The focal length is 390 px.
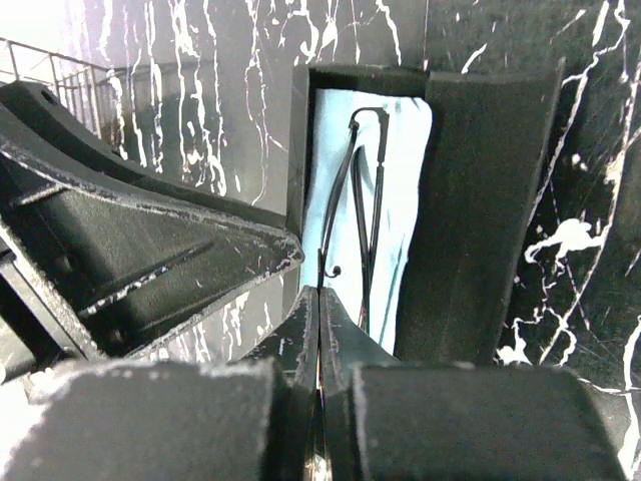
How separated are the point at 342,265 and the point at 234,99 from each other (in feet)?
0.435

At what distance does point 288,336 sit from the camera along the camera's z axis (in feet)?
0.319

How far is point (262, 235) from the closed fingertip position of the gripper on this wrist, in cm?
3.1

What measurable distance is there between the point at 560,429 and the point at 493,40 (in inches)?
4.84

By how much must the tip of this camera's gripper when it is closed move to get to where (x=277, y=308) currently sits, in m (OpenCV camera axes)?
(-0.026, 0.019, 0.087)

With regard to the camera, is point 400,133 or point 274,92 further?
point 274,92

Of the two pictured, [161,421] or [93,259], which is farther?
[93,259]

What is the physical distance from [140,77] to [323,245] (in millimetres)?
274

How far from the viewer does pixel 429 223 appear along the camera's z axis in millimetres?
144

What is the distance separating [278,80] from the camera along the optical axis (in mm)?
199

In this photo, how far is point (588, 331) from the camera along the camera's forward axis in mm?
115

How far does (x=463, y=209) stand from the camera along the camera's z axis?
0.134m

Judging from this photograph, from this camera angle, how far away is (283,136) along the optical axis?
20.3 cm

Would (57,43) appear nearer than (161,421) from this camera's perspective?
No

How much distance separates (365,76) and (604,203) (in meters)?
0.082

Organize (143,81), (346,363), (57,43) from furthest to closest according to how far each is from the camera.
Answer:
(57,43)
(143,81)
(346,363)

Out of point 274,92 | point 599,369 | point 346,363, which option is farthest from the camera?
point 274,92

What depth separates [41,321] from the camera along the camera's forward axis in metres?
0.121

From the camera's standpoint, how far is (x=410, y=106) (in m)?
0.133

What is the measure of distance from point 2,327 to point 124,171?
68 mm

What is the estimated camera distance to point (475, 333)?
13.8 cm

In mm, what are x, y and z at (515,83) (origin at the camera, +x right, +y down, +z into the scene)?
(57, -48, 116)

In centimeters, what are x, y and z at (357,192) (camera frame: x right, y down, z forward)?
(1.2, -2.0, 14.8)

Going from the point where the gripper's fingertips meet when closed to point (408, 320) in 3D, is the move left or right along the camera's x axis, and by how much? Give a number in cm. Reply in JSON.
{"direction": "right", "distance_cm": 3.5}

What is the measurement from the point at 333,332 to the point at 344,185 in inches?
2.66

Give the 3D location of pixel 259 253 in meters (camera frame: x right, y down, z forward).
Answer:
(-0.024, 0.003, 0.149)

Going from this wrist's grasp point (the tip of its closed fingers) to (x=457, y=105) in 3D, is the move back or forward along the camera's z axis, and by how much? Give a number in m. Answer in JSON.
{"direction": "back", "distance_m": 0.020}
